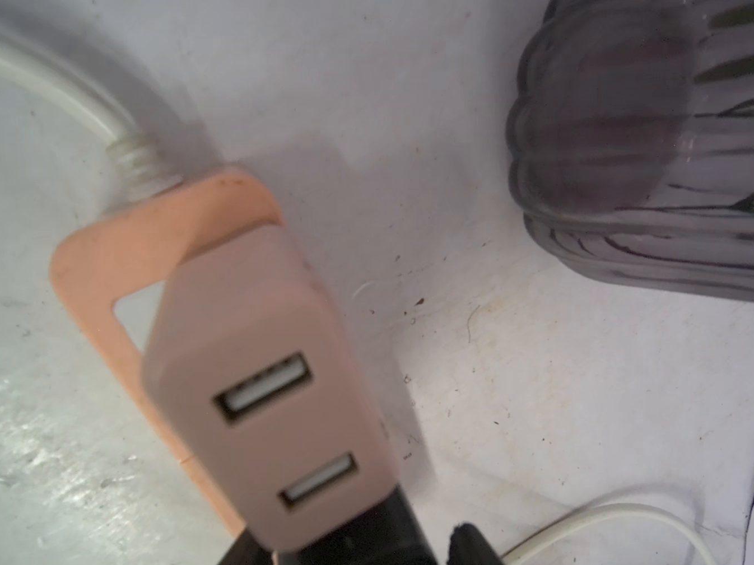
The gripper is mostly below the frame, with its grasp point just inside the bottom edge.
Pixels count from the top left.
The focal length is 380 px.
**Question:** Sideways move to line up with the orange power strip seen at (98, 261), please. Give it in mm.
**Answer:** 52 mm left.

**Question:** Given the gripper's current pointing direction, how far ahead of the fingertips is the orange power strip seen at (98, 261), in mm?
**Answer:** 10 mm.

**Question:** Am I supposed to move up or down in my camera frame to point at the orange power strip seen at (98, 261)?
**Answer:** Up.

